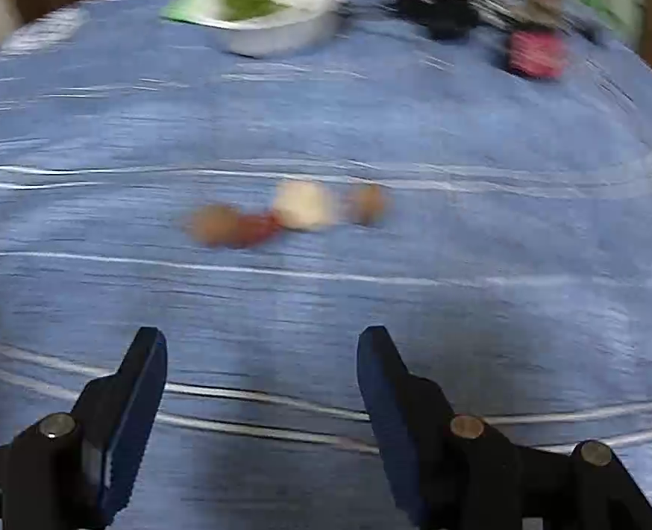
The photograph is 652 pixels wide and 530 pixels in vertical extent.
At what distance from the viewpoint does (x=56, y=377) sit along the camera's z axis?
0.189 metres

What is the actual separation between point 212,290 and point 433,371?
0.367ft

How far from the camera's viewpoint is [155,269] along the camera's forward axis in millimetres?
232

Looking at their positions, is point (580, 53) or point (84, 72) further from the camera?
point (84, 72)

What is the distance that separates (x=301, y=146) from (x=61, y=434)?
0.252m

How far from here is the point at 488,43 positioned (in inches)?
15.07

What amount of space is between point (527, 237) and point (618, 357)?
3.23 inches

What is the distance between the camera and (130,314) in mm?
214

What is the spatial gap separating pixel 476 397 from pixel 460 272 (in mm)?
65

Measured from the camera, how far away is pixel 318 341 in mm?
199

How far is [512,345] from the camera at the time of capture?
189mm

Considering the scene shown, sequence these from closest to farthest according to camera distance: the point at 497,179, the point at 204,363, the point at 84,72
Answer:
the point at 204,363 < the point at 497,179 < the point at 84,72

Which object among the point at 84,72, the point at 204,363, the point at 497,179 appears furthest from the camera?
the point at 84,72

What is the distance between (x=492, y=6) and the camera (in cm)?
38.3

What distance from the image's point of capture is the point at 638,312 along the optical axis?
188 mm

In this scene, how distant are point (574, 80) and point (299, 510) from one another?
0.363m

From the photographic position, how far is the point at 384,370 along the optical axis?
100 millimetres

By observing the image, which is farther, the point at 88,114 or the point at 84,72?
the point at 84,72

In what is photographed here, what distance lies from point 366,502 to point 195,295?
0.127 meters

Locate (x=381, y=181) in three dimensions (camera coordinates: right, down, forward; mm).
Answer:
(33, -48, 264)

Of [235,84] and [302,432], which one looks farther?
[235,84]

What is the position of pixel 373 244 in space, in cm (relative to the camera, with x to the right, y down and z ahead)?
(2.4, -1.0, 23.4)

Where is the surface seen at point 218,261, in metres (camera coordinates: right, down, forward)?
(-0.055, -0.001, 0.233)
